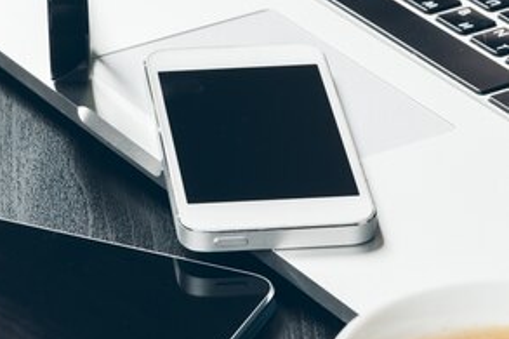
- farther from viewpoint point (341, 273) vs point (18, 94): point (18, 94)
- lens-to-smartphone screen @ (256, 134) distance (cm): 78.6
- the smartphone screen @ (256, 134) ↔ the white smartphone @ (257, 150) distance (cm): 1.0
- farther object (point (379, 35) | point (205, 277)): point (379, 35)
